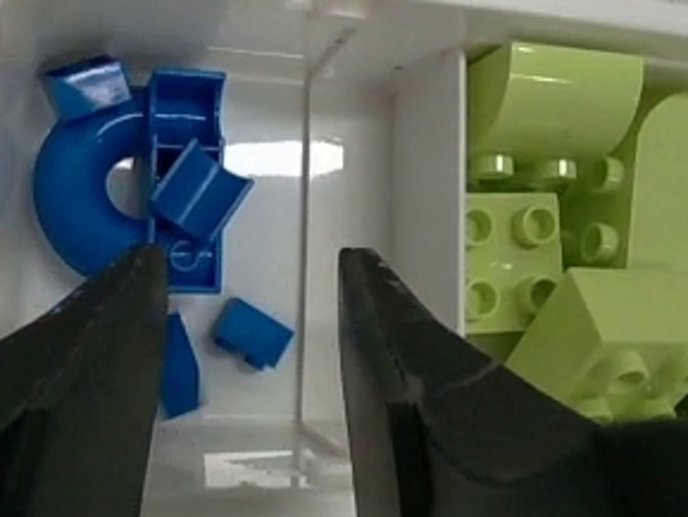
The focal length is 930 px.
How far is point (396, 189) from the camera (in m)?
0.224
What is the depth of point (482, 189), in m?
0.216
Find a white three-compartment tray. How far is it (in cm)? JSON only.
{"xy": [339, 55], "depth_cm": 20.6}
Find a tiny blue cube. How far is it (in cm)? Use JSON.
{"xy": [251, 332], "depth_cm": 20.8}
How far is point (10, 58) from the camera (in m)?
0.171
